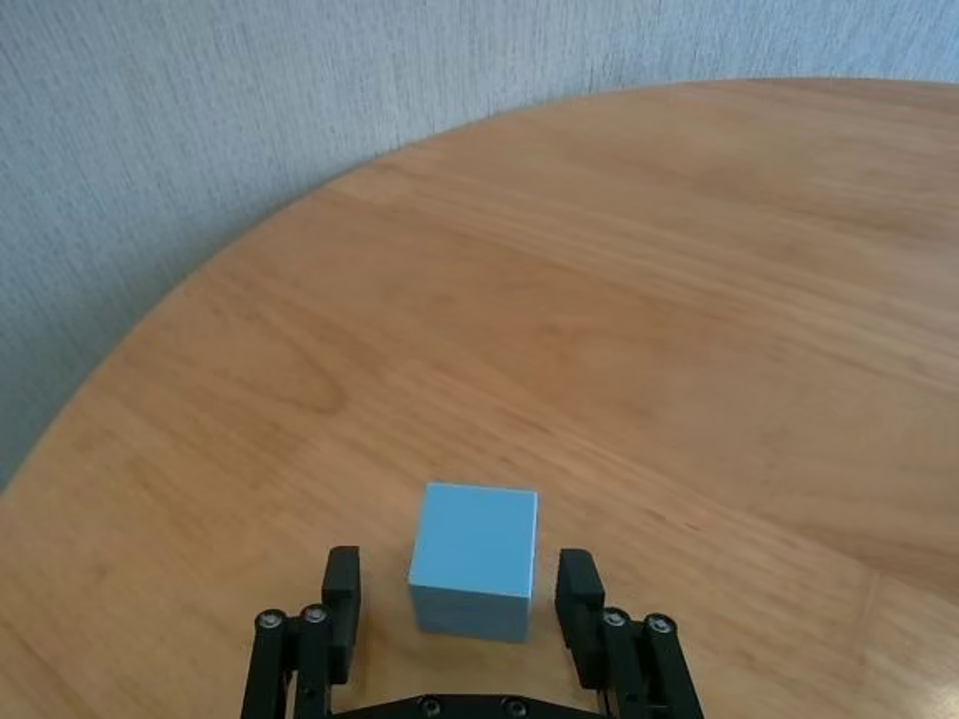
Would you mind estimating how wide the light blue block is? Roughly is fine. 3 cm
depth from camera for the light blue block
Roughly is fine. 16 cm
